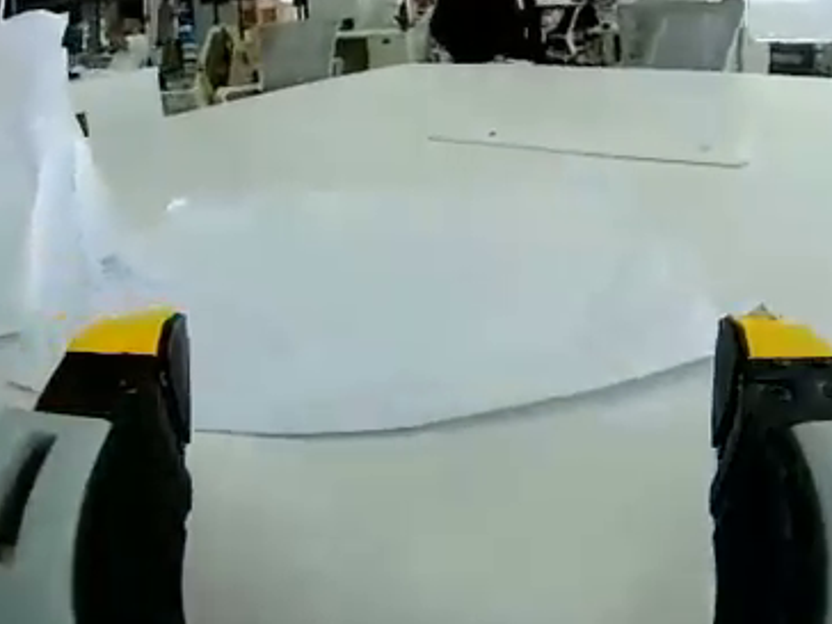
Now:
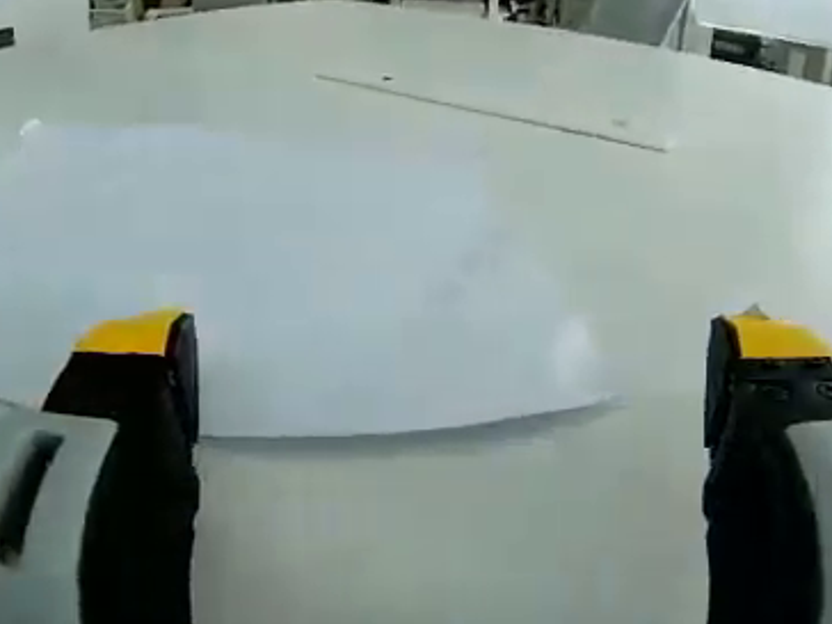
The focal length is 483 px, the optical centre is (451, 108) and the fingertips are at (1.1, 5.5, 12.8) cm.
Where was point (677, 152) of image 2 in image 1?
[753, 165]
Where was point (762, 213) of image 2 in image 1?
out of view
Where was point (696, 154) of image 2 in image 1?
[771, 165]
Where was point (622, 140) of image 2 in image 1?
[708, 161]
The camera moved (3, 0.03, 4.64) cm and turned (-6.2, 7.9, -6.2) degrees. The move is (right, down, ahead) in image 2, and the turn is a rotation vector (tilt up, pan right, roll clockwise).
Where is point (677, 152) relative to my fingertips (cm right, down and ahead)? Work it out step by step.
Match in image 1: (753, 165)
Lens distortion: too large to triangulate
Depth ≈ 31.1 cm
Right of the camera ≈ 15.9 cm
Down from the camera ≈ 3.1 cm
Offset = (right, down, depth) - fingertips = (15.9, 3.1, 31.1) - (1.1, 5.5, 12.8) = (14.8, -2.4, 18.3) cm
Is that point where the fingertips would close? no
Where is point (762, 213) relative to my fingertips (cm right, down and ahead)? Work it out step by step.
Match in image 1: out of view, so can't triangulate
Depth ≈ 22.7 cm
Right of the camera ≈ 17.6 cm
Down from the camera ≈ 6.0 cm
Offset = (right, down, depth) - fingertips = (17.6, 6.0, 22.7) - (1.1, 5.5, 12.8) = (16.5, 0.5, 9.9) cm
Is that point where the fingertips would close? no
